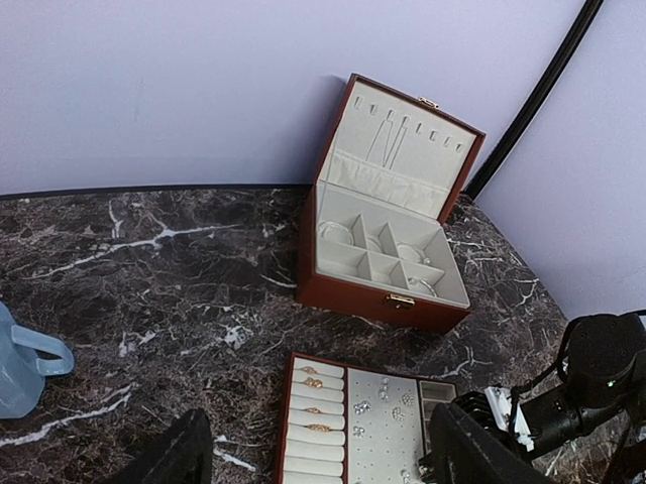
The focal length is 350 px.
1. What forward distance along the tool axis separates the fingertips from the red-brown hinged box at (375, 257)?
0.366 m or so.
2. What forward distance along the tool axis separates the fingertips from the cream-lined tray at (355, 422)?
0.145 m or so.
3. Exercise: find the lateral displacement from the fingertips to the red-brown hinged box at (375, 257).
0.081 m right to line up with the red-brown hinged box at (375, 257).
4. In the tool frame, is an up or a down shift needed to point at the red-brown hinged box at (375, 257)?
To aim directly at the red-brown hinged box at (375, 257), the end effector must shift, in its own frame, down.
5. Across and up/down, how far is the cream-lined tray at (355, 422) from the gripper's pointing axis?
To center the cream-lined tray at (355, 422) on the tool axis, the gripper moves 0.037 m right and 0.196 m down.
